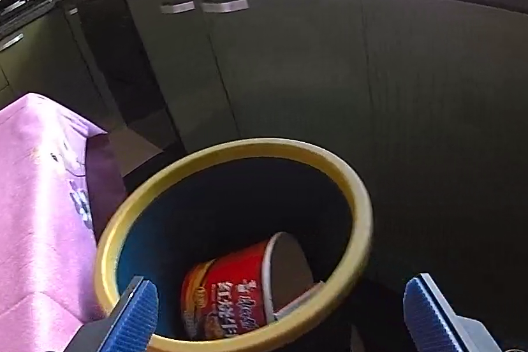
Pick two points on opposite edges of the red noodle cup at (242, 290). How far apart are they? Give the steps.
True size ≈ 14.4 cm
Endpoints: (181, 315), (308, 264)
Size in pixels = √((308 - 181)² + (315 - 264)²) = 137 px
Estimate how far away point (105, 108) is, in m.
1.949
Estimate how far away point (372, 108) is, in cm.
59.4
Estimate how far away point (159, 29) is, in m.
0.963
